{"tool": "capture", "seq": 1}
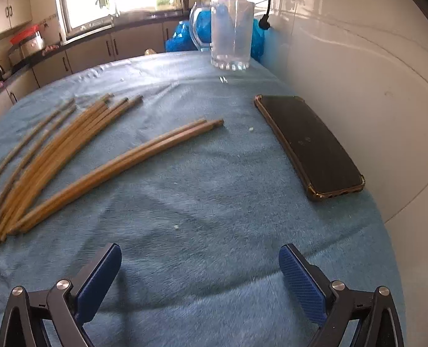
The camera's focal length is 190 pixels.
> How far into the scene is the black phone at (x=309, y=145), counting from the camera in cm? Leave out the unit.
17.5
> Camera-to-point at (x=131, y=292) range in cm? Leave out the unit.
9.1
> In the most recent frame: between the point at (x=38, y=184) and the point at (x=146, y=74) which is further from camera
point at (x=146, y=74)
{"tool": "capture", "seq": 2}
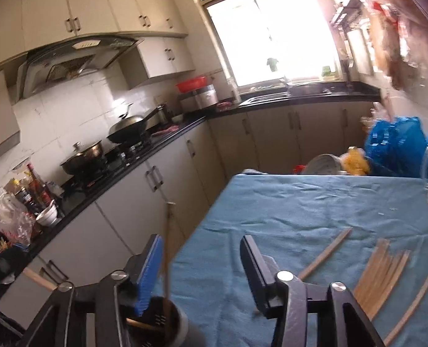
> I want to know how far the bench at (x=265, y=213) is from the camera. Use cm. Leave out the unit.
40.2
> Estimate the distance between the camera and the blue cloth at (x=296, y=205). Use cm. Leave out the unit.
39.1
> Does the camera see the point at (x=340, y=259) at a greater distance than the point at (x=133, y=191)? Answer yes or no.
no
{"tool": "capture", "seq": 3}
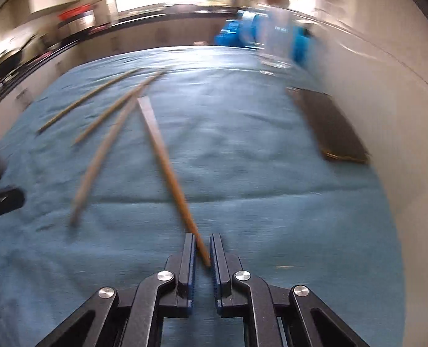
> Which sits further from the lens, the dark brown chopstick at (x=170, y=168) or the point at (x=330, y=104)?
point at (x=330, y=104)
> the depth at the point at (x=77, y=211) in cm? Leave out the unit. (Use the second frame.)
66.1
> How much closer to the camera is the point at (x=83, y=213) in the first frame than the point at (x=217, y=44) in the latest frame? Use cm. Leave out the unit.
54.2
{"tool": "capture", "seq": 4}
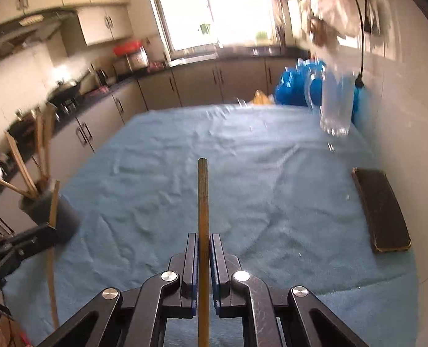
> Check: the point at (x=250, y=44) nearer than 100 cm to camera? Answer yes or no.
no
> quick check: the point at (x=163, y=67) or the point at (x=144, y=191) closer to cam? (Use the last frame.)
point at (x=144, y=191)
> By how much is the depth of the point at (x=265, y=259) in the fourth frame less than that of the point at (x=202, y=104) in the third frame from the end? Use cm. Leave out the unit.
128.9
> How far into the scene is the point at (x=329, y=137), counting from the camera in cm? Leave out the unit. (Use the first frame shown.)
18.5
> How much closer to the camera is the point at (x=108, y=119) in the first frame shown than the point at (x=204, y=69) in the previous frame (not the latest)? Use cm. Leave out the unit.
12.6
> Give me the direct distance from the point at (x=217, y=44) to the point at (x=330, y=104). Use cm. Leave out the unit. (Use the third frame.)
61.8
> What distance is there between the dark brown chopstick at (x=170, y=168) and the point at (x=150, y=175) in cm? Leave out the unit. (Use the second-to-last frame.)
1.9
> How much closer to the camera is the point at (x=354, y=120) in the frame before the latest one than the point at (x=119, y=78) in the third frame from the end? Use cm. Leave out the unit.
104.8
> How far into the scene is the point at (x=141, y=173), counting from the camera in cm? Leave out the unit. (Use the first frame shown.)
15.1
